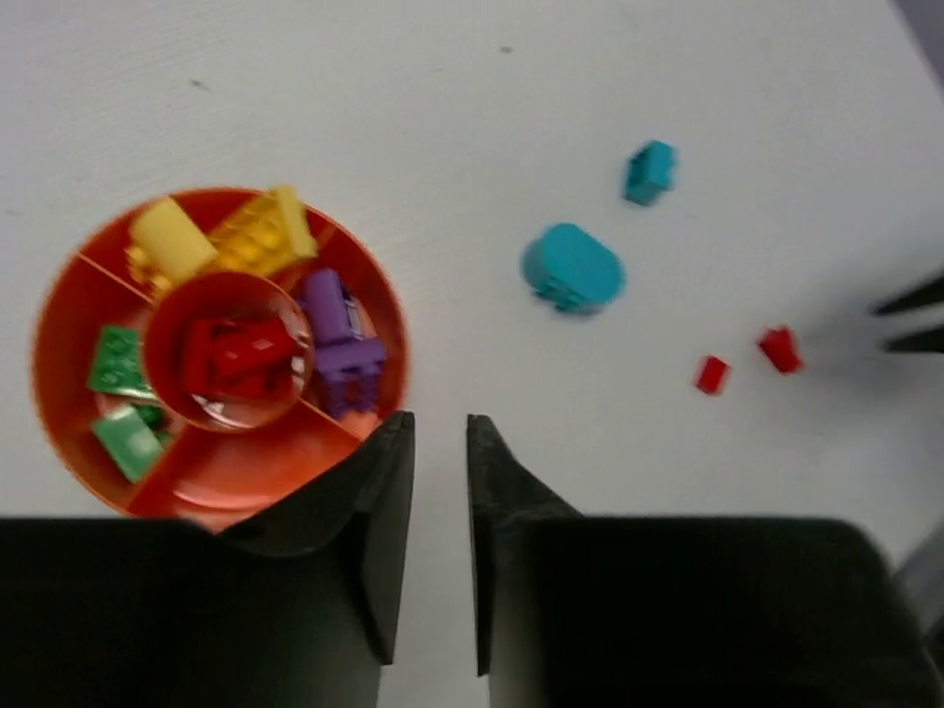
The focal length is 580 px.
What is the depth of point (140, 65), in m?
0.336
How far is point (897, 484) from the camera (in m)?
0.454
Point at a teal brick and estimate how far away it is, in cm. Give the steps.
Location: (649, 170)
Edges: (646, 206), (652, 141)
Size in the image = √((652 - 646)² + (206 - 141)²) = 65 px
Actual size ≈ 4.4 cm
Depth = focal length · actual size / size in the image = 580 · 4.4 / 65 = 39.3 cm
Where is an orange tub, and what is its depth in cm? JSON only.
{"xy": [68, 316], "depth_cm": 23.9}
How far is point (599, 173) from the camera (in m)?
0.414
